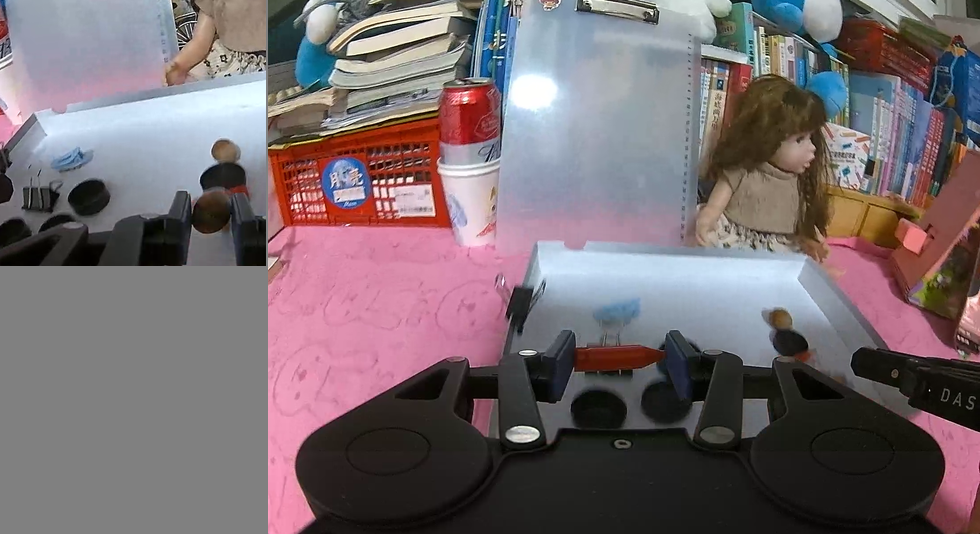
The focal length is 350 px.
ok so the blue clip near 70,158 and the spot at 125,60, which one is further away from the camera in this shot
The spot at 125,60
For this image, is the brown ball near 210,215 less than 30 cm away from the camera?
Yes
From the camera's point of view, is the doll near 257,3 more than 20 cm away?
Yes
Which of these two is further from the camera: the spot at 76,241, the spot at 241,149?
The spot at 241,149
